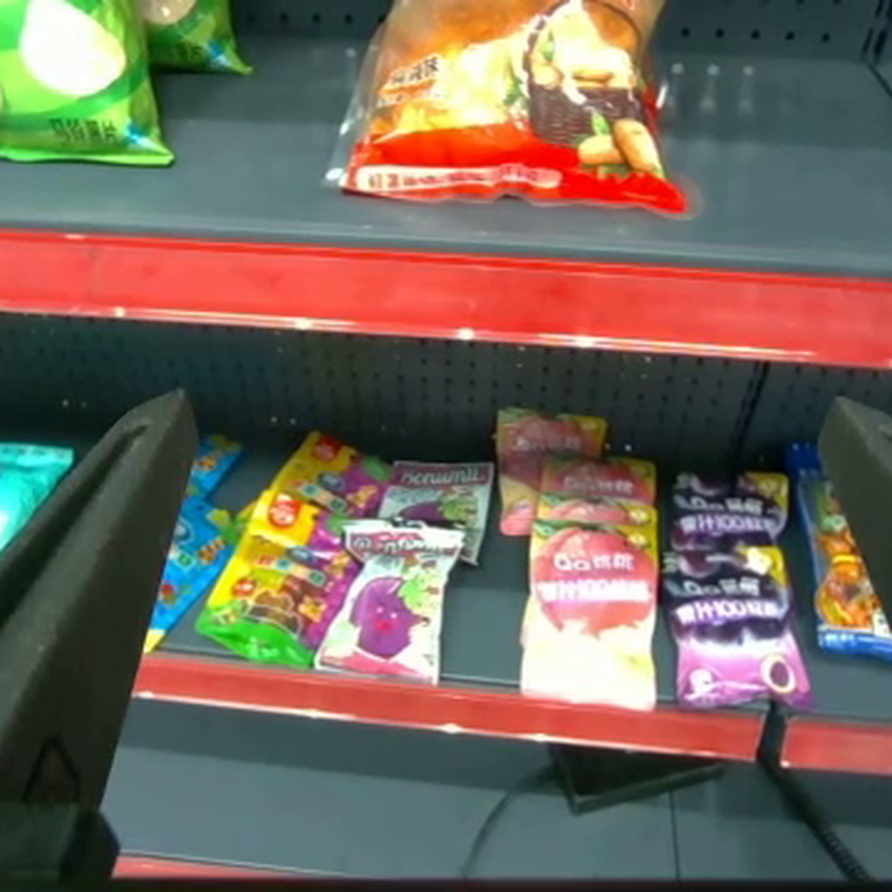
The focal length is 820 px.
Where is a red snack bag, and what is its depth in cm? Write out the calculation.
Location: (506, 102)
Opposite edges: (358, 106), (655, 106)
Span in the image = 655 − 358 = 297 px
Physical span ≈ 15.5 cm
Distance = focal length × physical span ÷ span in the image = 820 × 15.5 ÷ 297 = 42.8 cm
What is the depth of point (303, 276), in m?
0.39
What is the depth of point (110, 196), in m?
0.42
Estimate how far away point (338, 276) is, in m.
0.39
